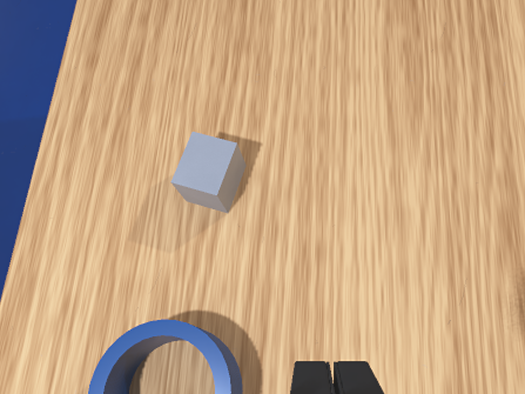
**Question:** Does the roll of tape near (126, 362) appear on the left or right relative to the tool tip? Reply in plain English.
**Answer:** The lateral correction needed for the roll of tape near (126, 362) is to the left.

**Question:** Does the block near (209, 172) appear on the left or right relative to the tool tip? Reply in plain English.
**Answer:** The lateral correction needed for the block near (209, 172) is to the left.

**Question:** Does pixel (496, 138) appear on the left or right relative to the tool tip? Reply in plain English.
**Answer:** The lateral correction needed for pixel (496, 138) is to the right.

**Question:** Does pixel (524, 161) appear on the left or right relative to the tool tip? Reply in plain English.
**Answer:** The lateral correction needed for pixel (524, 161) is to the right.

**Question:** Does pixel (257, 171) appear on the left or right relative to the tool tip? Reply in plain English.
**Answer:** The lateral correction needed for pixel (257, 171) is to the left.

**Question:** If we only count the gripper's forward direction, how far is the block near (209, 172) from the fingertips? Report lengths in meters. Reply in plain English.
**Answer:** Along the gripper's pointing direction, the block near (209, 172) lies ahead of the fingertips by 0.285 meters.

